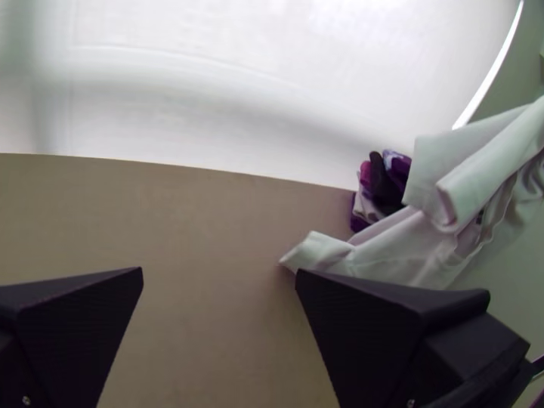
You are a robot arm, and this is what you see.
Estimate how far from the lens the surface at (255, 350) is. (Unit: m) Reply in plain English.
The range from the camera to the surface at (255, 350) is 0.326 metres.
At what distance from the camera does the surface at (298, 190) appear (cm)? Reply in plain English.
The camera is separated from the surface at (298, 190) by 62.9 centimetres.
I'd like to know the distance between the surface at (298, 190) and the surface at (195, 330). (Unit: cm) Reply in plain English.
The surface at (298, 190) and the surface at (195, 330) are 41.2 centimetres apart.
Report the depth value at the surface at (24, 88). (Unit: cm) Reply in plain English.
Measured from the camera, the surface at (24, 88) is 28.1 centimetres away.
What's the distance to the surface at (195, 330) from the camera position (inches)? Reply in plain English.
Seen from the camera, the surface at (195, 330) lies at a depth of 12.1 inches.
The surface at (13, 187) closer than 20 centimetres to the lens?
No
